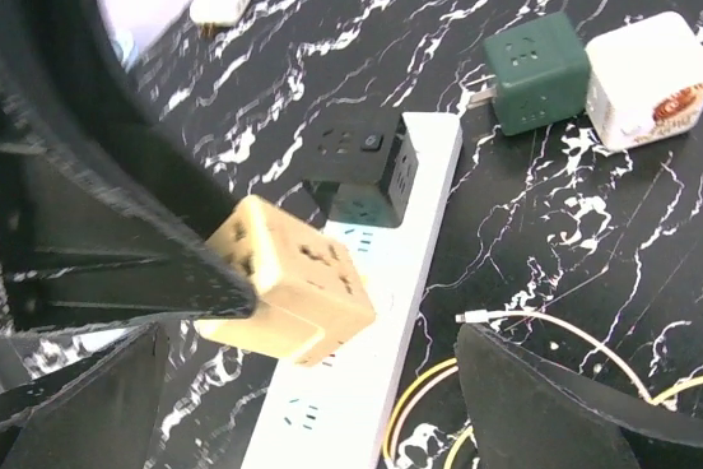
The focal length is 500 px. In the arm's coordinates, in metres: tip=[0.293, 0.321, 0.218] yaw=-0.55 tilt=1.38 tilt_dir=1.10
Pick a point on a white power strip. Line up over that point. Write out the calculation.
White power strip: at (310, 461)
Where the gripper would land: (435, 442)
Gap right in the image: about -0.073 m
Gap up in the image: about -0.011 m
Image right, in the arm's axes = (cos(yaw), sin(yaw)) = (cos(-0.55), sin(-0.55)) = (0.853, -0.523)
Image up, in the arm's axes = (-sin(yaw), cos(yaw)) = (0.523, 0.853)
Move = gap right * image right + gap up * image up = -0.073 * (0.853, -0.523) + (-0.011) * (0.523, 0.853) = (-0.068, 0.029) m
Goal = tip + move = (0.293, 0.321) + (-0.068, 0.029) = (0.225, 0.350) m
Length of the move = sqrt((-0.068)^2 + 0.029^2) = 0.074 m
Lined up before the move (within 0.02 m)? 0.074 >= 0.02, so no
